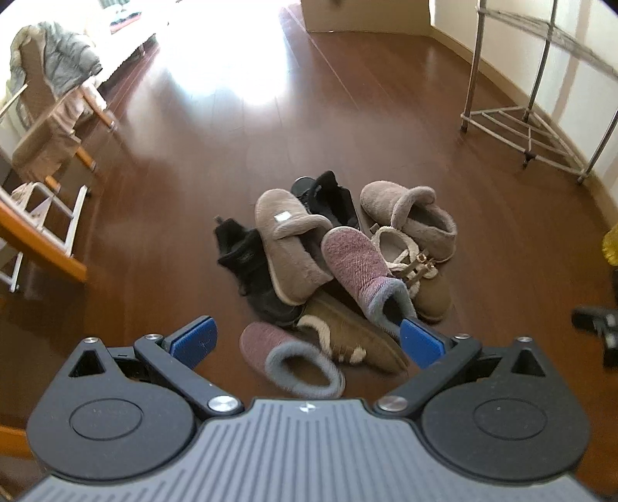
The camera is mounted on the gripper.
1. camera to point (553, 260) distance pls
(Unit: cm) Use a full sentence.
Point (553, 260) has a depth from the camera of 56.6 centimetres.
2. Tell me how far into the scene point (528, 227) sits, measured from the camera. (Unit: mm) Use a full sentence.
Point (528, 227) lies at roughly 625 millimetres from the camera.
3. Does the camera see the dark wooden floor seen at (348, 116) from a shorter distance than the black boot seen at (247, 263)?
nope
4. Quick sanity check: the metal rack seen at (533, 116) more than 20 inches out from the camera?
yep
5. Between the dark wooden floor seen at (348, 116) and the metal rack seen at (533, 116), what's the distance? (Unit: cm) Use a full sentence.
The distance of the dark wooden floor seen at (348, 116) from the metal rack seen at (533, 116) is about 74.9 centimetres.
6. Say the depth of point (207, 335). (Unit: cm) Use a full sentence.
The camera sees point (207, 335) at a depth of 12.5 centimetres.
